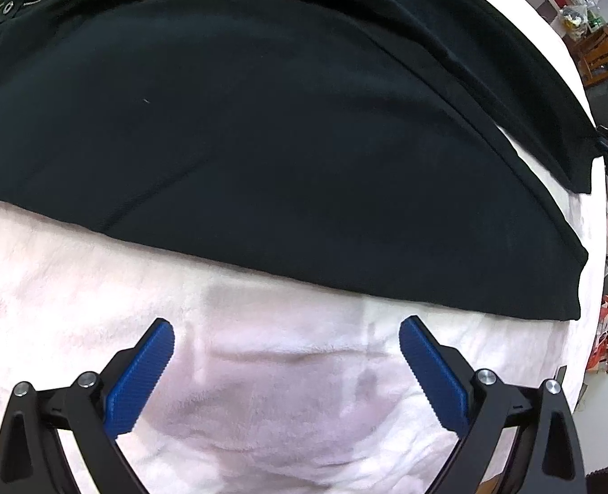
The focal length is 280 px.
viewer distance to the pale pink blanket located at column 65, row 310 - 9.9 centimeters
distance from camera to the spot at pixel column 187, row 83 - 12.1 centimeters
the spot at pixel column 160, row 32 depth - 11.0 centimeters
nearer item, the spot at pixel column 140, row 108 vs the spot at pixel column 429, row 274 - the spot at pixel column 140, row 108
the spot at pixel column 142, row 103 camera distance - 11.3 centimeters
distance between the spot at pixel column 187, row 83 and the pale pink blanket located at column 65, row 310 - 13.7 centimeters
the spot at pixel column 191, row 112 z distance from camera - 12.2 centimeters
